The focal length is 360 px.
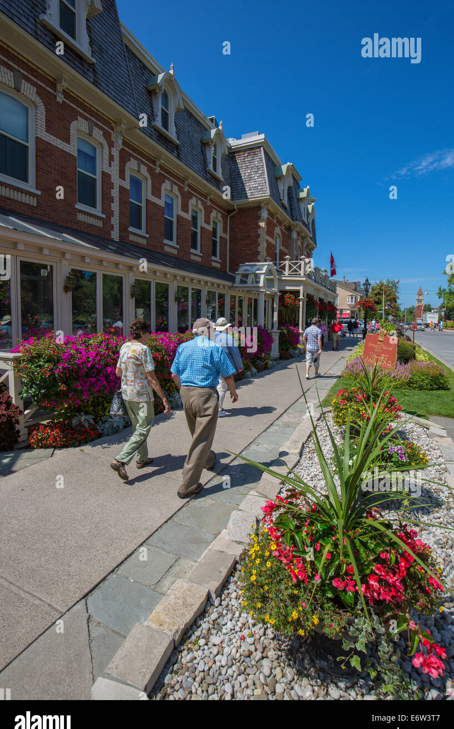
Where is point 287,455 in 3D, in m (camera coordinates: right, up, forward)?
(0.86, -1.28, 5.05)

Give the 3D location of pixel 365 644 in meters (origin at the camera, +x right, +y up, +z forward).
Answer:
(0.82, -1.65, 2.12)

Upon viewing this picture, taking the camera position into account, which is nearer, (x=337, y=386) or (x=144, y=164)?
(x=337, y=386)

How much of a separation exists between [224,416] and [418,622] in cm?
503

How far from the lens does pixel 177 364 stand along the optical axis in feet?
13.3

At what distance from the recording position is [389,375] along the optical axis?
6.81m

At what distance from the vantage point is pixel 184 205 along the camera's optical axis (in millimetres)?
13704

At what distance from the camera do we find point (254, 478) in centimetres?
451

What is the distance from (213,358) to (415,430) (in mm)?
4118

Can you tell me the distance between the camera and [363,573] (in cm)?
207

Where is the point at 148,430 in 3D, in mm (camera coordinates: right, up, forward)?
(-947, -792, 4288)

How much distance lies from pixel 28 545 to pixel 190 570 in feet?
4.81

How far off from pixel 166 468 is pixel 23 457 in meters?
1.99

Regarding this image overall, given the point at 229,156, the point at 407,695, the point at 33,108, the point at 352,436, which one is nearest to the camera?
the point at 407,695

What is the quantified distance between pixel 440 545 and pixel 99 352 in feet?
16.3

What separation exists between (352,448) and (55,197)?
8437mm

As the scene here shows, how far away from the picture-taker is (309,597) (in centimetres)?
206

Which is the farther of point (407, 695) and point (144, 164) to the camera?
point (144, 164)

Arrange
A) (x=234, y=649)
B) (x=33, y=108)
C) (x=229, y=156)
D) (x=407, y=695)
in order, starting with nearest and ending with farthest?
1. (x=407, y=695)
2. (x=234, y=649)
3. (x=33, y=108)
4. (x=229, y=156)

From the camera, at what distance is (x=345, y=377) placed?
9.94 meters

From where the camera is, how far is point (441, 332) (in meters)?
55.4

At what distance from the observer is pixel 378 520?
7.07 feet

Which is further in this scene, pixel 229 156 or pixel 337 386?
pixel 229 156
